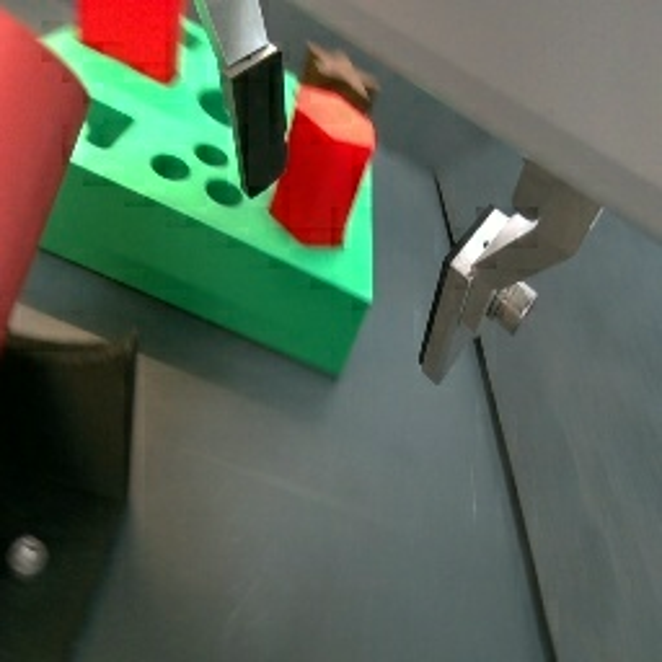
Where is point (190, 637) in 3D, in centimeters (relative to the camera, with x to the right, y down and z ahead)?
(-5.1, 8.7, 15.2)

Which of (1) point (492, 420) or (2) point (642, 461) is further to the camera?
(1) point (492, 420)

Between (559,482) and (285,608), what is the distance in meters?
0.17

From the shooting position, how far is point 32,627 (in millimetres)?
132

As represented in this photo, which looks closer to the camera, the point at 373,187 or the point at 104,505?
the point at 104,505

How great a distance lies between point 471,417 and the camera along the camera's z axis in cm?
28.3

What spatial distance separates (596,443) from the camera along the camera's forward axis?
238 millimetres

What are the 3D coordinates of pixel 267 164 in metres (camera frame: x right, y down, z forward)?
(-0.022, -0.049, 0.157)

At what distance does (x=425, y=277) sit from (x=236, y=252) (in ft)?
0.67

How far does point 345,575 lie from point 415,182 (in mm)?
387

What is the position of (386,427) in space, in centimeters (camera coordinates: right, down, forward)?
(3.9, 4.5, 24.8)

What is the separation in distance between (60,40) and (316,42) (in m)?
0.28

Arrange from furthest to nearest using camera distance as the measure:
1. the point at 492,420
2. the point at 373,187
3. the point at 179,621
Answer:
the point at 373,187 → the point at 492,420 → the point at 179,621

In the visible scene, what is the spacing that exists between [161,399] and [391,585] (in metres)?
0.13

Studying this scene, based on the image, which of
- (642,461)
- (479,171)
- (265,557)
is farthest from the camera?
(479,171)

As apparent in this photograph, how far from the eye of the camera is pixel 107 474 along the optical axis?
0.505 ft

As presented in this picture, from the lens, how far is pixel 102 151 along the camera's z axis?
0.21m

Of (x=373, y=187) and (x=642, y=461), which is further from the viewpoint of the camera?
(x=373, y=187)

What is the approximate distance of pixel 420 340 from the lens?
0.31 metres

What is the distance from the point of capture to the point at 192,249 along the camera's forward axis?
0.22 m

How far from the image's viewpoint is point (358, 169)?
8.54 inches

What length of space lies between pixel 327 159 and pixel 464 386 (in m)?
0.17

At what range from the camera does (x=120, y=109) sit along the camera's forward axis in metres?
0.24
